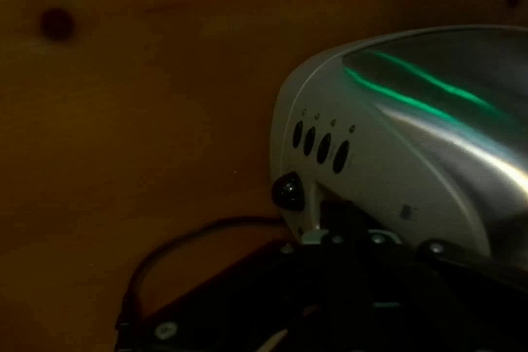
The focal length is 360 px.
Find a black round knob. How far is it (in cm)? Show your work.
Location: (289, 190)
Endpoints: (285, 174), (290, 211)
Size in the image = √((290 − 285)² + (211 − 174)²) = 37 px
Physical size ≈ 2.2 cm
Depth = focal length × physical size ÷ size in the image = 360 × 2.2 ÷ 37 = 21.4 cm
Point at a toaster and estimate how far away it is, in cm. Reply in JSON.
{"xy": [380, 176], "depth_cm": 15.7}
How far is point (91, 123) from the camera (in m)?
0.227
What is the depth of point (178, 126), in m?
0.246
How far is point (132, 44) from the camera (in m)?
0.217
